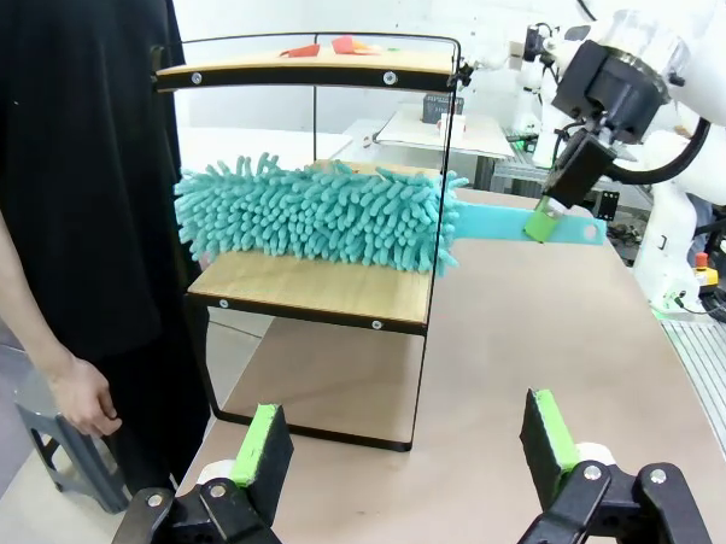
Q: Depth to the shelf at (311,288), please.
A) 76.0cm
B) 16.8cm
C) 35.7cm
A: C) 35.7cm
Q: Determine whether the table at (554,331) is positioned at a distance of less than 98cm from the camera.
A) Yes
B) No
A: A) Yes
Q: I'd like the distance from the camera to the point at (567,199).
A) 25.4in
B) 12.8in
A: B) 12.8in
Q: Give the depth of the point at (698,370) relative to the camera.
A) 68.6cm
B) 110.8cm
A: A) 68.6cm
